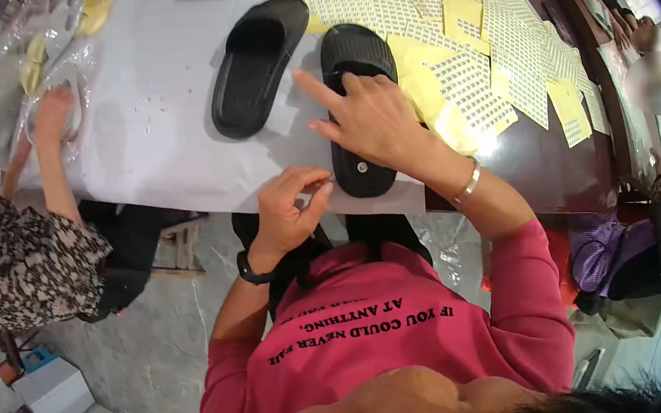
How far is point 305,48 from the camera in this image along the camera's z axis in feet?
1.122

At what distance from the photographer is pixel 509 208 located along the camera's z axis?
247mm

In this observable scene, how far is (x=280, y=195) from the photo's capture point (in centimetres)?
27.5

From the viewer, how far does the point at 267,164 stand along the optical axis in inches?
12.98

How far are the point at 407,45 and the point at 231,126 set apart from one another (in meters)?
0.308

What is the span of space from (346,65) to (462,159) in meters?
0.171

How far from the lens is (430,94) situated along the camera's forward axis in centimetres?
34.2

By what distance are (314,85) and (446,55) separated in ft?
0.872

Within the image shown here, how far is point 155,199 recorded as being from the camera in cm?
33.4

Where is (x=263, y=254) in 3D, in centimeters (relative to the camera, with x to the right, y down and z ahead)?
(-8.4, 6.0, 31.0)

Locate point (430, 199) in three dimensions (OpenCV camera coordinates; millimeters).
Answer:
(138, -9, 335)

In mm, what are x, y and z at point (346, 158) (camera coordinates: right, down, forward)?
(20, -61, 324)

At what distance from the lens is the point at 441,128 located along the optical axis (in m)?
0.339

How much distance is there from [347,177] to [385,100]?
0.120 metres

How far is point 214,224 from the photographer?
111.7cm

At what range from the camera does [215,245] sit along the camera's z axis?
3.652ft

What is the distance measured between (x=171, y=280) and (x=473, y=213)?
1341mm

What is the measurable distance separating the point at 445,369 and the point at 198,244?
3.929 feet
